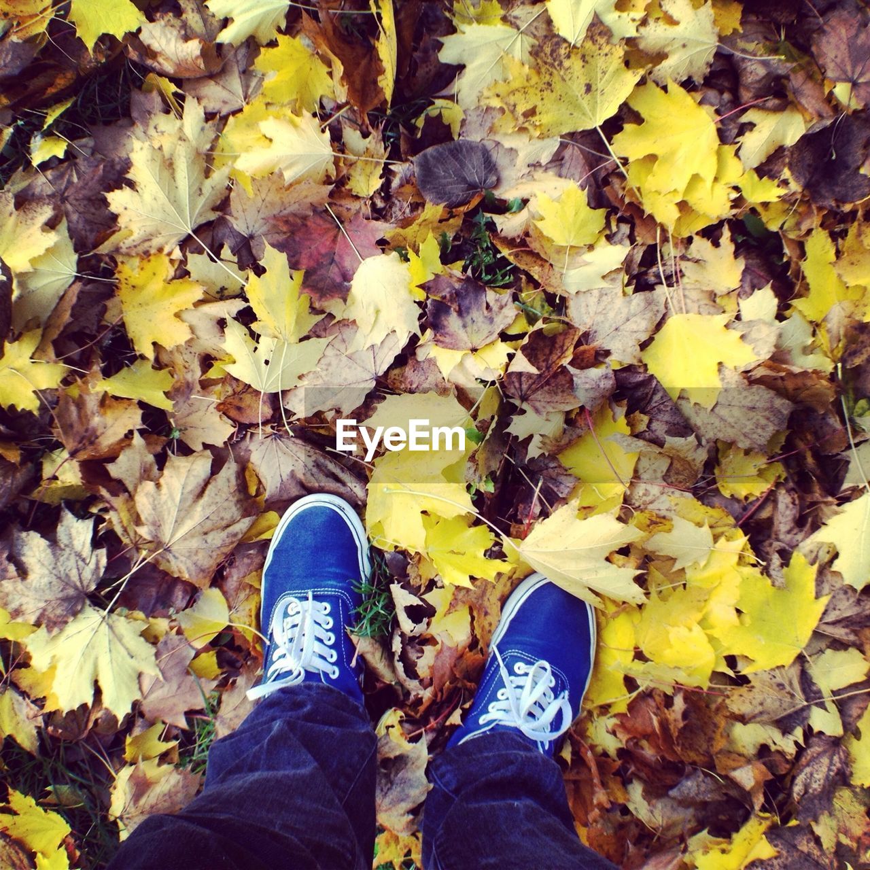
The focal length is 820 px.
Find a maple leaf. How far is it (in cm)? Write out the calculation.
Position in the image: (568, 86)
Endpoints: (460, 103), (641, 71)
Apparent size = √((641 − 460)² + (103 − 71)²) = 184 px
Actual size ≈ 15.4 cm
Distance from the camera = focal length × actual size ÷ apparent size = 820 × 15.4 ÷ 184 = 68.6 cm
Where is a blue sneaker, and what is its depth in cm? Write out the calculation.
Position in the image: (312, 597)
Endpoints: (304, 680), (325, 496)
Apparent size = √((325 − 304)² + (680 − 496)²) = 185 px
Actual size ≈ 18.1 cm
Distance from the camera = focal length × actual size ÷ apparent size = 820 × 18.1 ÷ 185 = 80.2 cm
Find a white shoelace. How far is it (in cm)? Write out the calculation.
Position in the image: (298, 645)
Endpoints: (264, 697), (321, 601)
Apparent size = √((321 − 264)² + (697 − 601)²) = 112 px
Actual size ≈ 10.6 cm
Distance from the camera = focal length × actual size ÷ apparent size = 820 × 10.6 ÷ 112 = 77.6 cm
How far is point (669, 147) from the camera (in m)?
0.708
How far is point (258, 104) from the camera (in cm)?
75.3
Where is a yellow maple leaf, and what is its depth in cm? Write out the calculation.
Position in the image: (167, 185)
Endpoints: (136, 253), (202, 109)
Apparent size = √((202 − 136)² + (253 − 109)²) = 158 px
Actual size ≈ 14.5 cm
Distance from the camera = focal length × actual size ÷ apparent size = 820 × 14.5 ÷ 158 = 75.3 cm
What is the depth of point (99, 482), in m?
0.781
